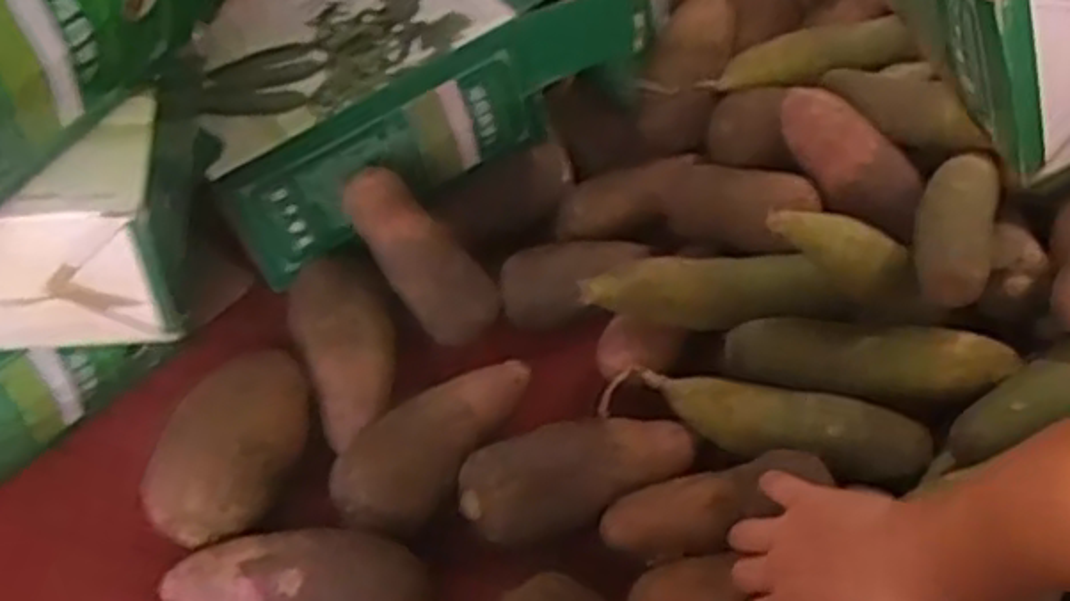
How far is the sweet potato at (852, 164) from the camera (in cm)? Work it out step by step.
Edges: (782, 103), (913, 224)
True size ≈ 14.3 cm
Apparent size = sqrt((913 - 782)^2 + (224 - 103)^2) = 178 px
Focal length ≈ 1010 px
Distance = focal length * true size / apparent size = 1010 * 14.3 / 178 = 81.1 cm
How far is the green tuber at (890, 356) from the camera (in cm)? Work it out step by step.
Edges: (723, 343), (1021, 365)
True size ≈ 22.4 cm
Apparent size = sqrt((1021 - 723)^2 + (365 - 343)^2) = 299 px
Distance = focal length * true size / apparent size = 1010 * 22.4 / 299 = 75.7 cm
